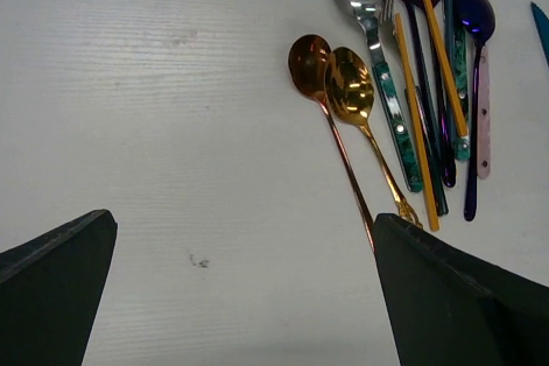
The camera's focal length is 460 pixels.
Query: how far forward must the claw go to be level with the teal handle seen at (387, 91)
Round it.
Result: 21 centimetres.
Query: Am I to the right of the orange stick seen at (449, 83), meaning I should slide left? (Y/N)
Result: N.
Query: you're the gripper. is the pink handle seen at (483, 108) less than 47 centimetres from your fingertips? (Y/N)
Result: Y.
Query: how much to nudge the hand left or right for the gold spoon seen at (349, 85)
Round it.
Result: 7 centimetres to the right.
Query: How much more forward travel do the fingers need to be level with the gold spoon seen at (349, 85)? Round it.
Result: 20 centimetres.
Query: From the fingertips, how far forward (along the gripper axis) is the orange stick seen at (449, 83)? Round it.
Result: 22 centimetres.
Query: left or right for the teal handle seen at (387, 91)
Result: Right.
